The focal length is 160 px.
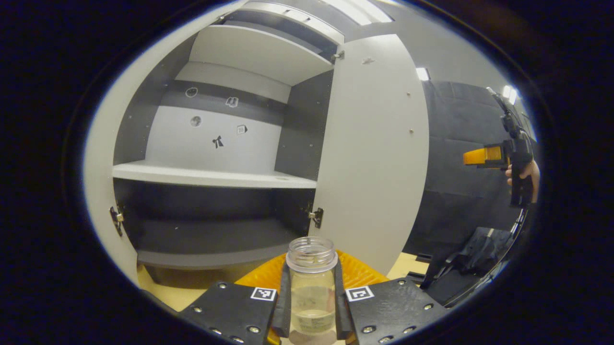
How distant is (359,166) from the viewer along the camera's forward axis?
0.331 m

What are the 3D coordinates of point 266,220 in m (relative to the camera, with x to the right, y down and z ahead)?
(-0.140, 0.179, 0.502)

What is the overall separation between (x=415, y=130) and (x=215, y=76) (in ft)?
2.169

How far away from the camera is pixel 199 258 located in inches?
8.79

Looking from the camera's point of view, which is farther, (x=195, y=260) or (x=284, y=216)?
(x=284, y=216)

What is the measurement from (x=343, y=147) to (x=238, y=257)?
39.0 cm

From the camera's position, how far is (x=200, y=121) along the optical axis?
0.403 meters

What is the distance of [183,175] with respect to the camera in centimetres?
19.7

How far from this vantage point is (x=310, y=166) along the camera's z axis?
0.464m

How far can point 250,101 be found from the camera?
1.649 feet

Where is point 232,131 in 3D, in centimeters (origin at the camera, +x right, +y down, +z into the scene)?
(-27.1, -18.2, 49.0)

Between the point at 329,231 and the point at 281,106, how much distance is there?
1.857ft

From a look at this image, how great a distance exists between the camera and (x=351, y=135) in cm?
35.1

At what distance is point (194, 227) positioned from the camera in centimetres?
34.0

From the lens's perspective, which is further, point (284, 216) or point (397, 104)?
point (284, 216)

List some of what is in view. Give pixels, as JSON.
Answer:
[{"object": "cabinet", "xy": [211, 175]}, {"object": "wooden table", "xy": [158, 294]}, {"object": "bottle", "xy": [312, 287]}]

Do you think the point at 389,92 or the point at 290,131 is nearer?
the point at 389,92

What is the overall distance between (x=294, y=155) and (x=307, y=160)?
0.068 meters
